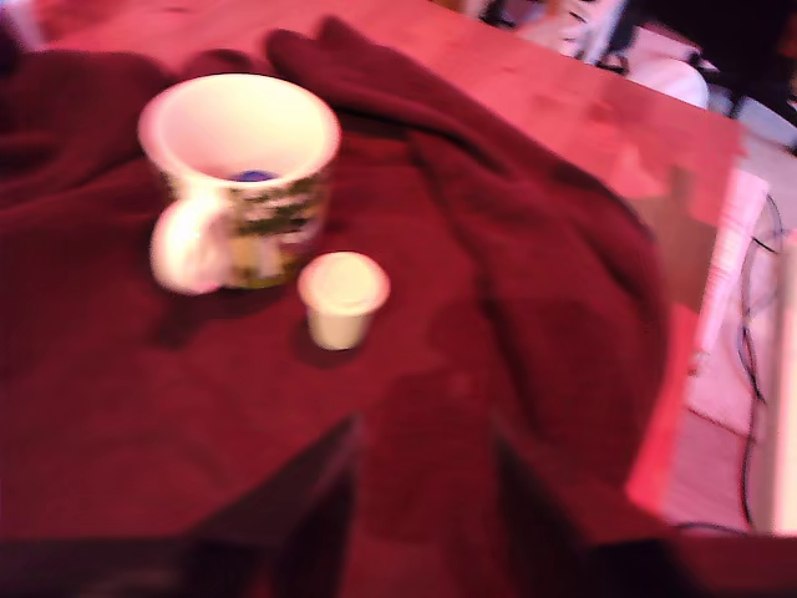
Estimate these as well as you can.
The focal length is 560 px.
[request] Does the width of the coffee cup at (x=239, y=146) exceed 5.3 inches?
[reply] nope
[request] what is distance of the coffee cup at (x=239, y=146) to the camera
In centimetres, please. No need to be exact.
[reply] 31 centimetres
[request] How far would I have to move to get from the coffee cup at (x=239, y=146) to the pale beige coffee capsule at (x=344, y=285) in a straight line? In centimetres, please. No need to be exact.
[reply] 11 centimetres
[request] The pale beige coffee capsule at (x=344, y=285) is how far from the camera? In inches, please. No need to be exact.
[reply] 10 inches
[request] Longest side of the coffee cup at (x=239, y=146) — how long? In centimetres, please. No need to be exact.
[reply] 11 centimetres
